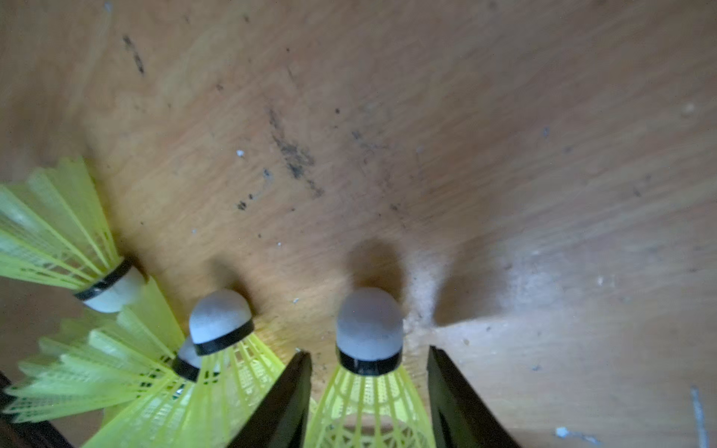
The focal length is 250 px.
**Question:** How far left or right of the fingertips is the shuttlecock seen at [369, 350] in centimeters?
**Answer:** Right 0.3 centimetres

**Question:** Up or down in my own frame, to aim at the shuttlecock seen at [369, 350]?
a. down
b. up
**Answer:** b.

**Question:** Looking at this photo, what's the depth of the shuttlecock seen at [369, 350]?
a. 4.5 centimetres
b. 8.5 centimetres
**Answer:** b.

